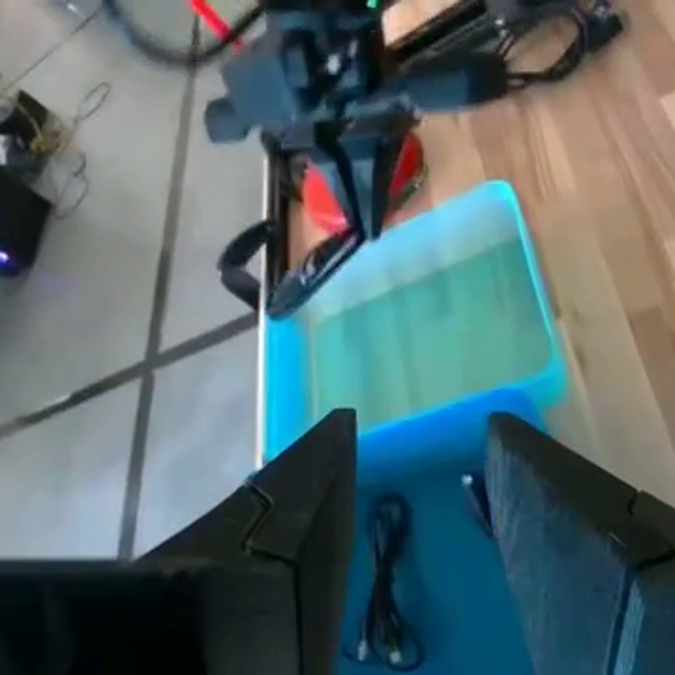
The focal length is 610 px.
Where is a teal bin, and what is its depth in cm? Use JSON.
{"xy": [422, 330], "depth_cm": 56.1}
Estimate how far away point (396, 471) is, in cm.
49.8
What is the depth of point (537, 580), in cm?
8.3
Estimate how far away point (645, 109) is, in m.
0.540
